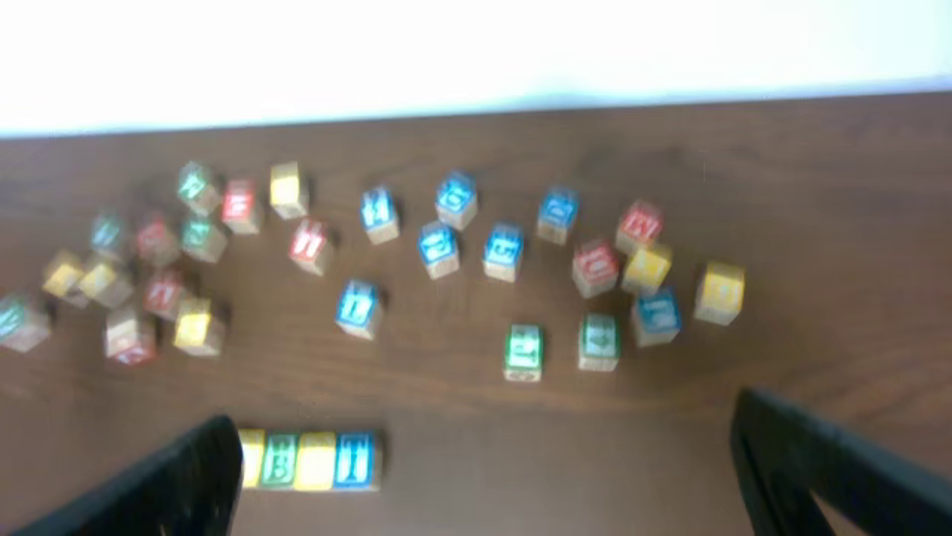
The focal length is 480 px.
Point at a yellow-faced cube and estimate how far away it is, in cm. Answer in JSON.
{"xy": [649, 262], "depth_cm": 42.5}
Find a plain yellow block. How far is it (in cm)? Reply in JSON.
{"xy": [319, 441], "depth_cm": 38.6}
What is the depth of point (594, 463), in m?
0.381
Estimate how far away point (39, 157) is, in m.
0.635
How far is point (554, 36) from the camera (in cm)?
48.9
